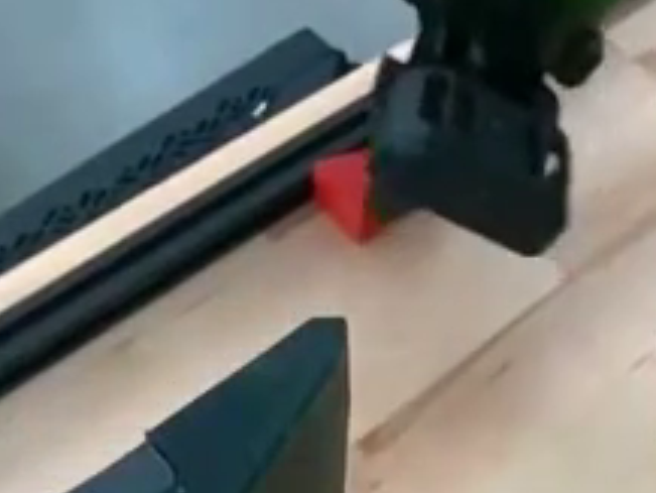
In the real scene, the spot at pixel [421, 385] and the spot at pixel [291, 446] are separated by 0.297 meters, point to point.
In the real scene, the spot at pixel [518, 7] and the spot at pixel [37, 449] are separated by 0.226 meters, point to point.
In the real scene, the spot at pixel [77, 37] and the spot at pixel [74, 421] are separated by 1.350 meters, point to point.
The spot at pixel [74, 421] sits 0.365 meters from the camera.
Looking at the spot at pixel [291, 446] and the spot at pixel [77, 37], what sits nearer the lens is the spot at pixel [291, 446].
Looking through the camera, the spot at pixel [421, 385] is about 0.373 meters away.
